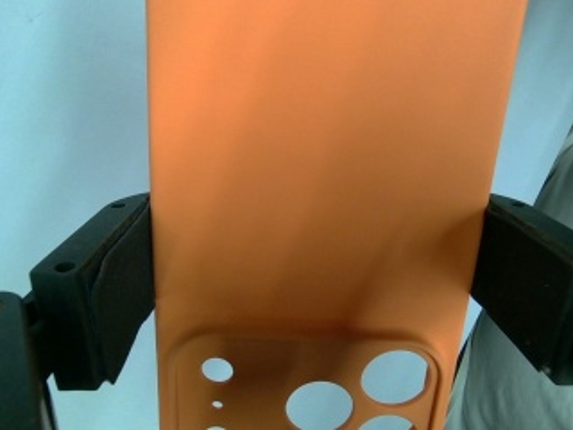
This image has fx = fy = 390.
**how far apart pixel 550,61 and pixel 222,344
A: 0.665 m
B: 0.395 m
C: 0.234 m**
C

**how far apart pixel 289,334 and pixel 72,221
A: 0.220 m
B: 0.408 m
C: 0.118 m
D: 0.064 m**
C

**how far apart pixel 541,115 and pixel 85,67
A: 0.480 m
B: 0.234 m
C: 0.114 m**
B

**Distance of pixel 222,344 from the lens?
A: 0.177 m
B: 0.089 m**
B

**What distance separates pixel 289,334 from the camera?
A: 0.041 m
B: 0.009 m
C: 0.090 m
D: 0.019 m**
C

